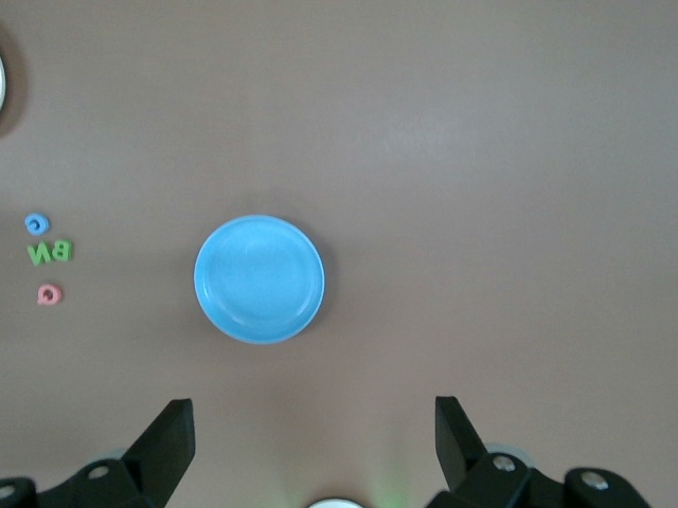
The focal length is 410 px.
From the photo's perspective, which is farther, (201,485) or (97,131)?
(201,485)

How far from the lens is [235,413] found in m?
0.686

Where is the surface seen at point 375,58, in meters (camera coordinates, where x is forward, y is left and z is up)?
(0.586, -0.049, 0.283)

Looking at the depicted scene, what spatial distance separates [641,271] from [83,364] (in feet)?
2.987

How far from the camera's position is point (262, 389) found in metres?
0.678

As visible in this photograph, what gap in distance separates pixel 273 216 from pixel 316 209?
0.066m

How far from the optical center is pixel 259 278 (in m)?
0.640

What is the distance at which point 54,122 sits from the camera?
614mm

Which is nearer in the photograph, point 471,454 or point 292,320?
point 471,454

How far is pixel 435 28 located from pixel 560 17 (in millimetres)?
175

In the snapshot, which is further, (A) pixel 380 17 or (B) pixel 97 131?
(B) pixel 97 131

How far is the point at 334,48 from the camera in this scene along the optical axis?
585 millimetres

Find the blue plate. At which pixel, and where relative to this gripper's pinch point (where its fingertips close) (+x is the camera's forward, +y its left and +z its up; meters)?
(260, 279), offset (0.477, 0.116, 0.022)

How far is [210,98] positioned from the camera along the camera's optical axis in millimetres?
602

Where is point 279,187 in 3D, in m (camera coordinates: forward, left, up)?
(0.621, 0.094, 0.103)

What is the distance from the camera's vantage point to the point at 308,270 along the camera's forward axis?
0.634 meters

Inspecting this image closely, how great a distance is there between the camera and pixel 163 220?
634 mm

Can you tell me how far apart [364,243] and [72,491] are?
1.793 ft
